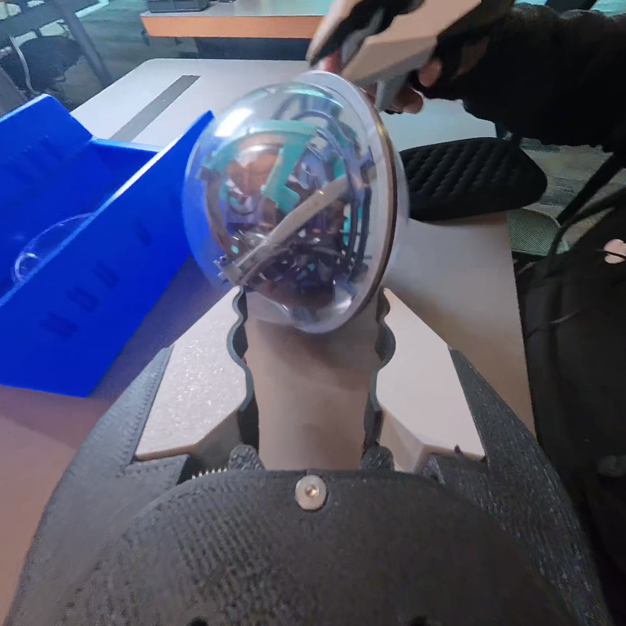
Between the spot at (566,423) and the spot at (360,161), the one that lies farther from the camera is the spot at (566,423).
Between the spot at (535,345) and the spot at (561,205), the one that lies farther from the camera is the spot at (561,205).
Between the spot at (296,22) and the spot at (487,362), the one that lies farther from the camera is the spot at (296,22).
The camera sees the spot at (569,264) at a depth of 8.8 inches.
Measured in 3D, the distance from the spot at (561,205) to the spot at (296,22) is 61.4 inches.
Straight-line distance, the spot at (487,362) to the spot at (569,264): 4.3 inches.
